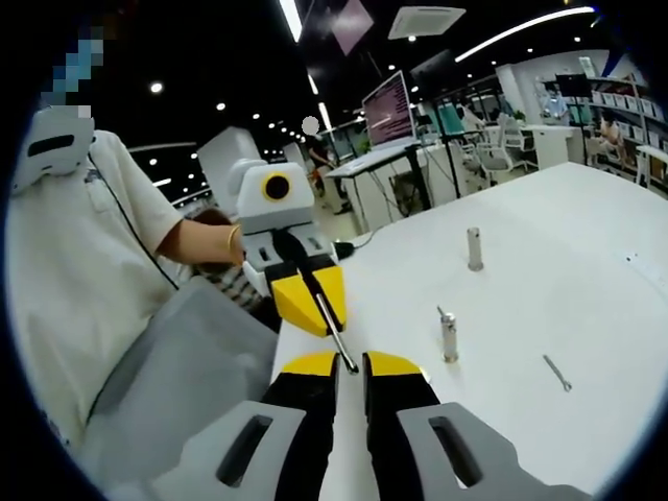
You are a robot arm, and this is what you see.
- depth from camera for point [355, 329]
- Approx. 11.7in
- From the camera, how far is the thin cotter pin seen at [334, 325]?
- Approx. 4.7in
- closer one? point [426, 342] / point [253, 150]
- Point [426, 342]
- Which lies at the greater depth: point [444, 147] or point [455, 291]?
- Point [444, 147]
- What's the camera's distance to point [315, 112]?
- Approx. 192.5in
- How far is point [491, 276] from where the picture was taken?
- Approx. 10.8in
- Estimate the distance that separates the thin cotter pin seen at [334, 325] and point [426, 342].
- Approx. 6.4in
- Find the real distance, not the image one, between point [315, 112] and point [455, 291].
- Approx. 237.8in
